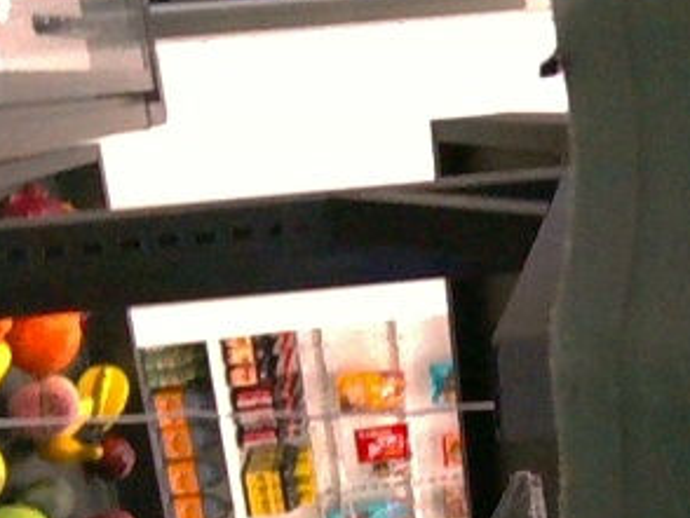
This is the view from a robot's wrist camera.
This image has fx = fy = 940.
- Compute the depth of the basket handle seen at (651, 326) in camera coordinates. (in cm) Answer in JSON.
- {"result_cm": 5.9}
- Compute the depth of the spot at (653, 451) in camera coordinates. (in cm) Answer in JSON.
- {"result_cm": 5.9}
- Compute the depth of the spot at (203, 294) in camera coordinates. (in cm) Answer in JSON.
- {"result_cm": 68.3}
- Compute the depth of the spot at (648, 434) in camera coordinates. (in cm) Answer in JSON.
- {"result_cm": 5.9}
- Compute the depth of the spot at (503, 514) in camera coordinates. (in cm) Answer in JSON.
- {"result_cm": 8.9}
- Compute the depth of the spot at (569, 390) in camera coordinates. (in cm) Answer in JSON.
- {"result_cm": 6.3}
- Estimate the distance between the camera and the spot at (651, 343). (in cm) Answer in JSON.
- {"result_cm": 5.9}
